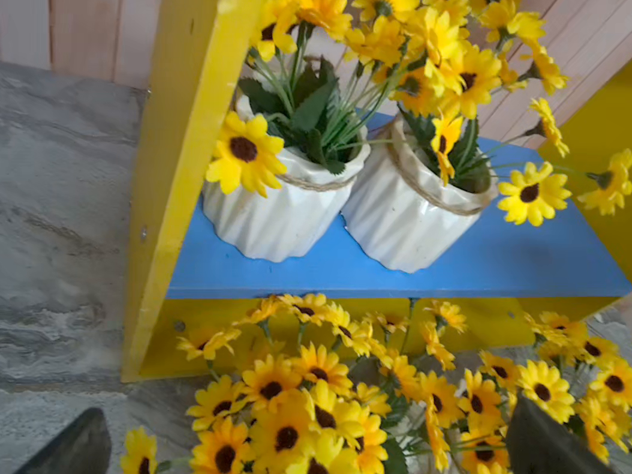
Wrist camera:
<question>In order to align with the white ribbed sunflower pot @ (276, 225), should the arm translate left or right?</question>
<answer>Left, judging by the image.</answer>
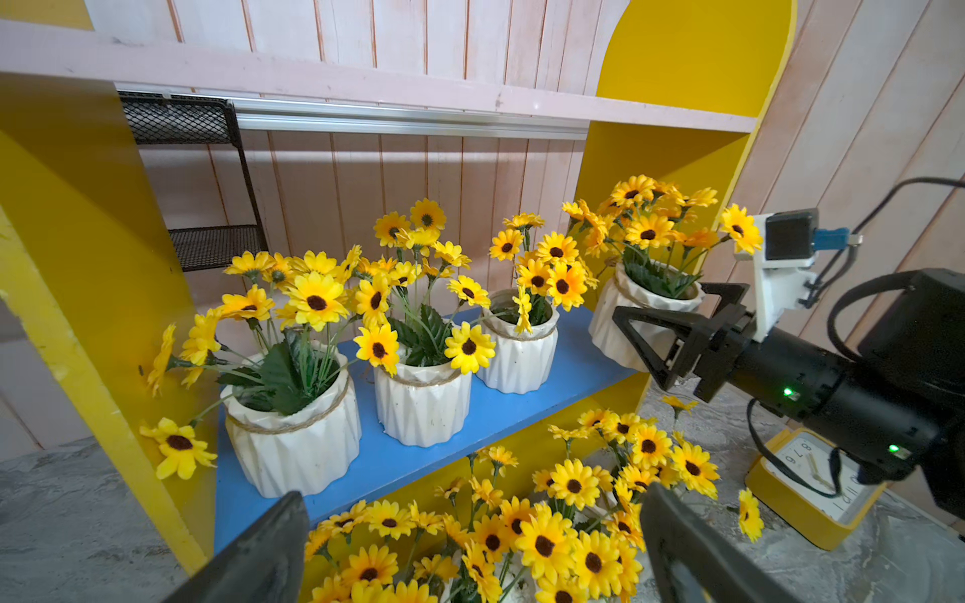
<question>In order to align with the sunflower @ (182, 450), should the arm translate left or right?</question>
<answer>Left, judging by the image.</answer>
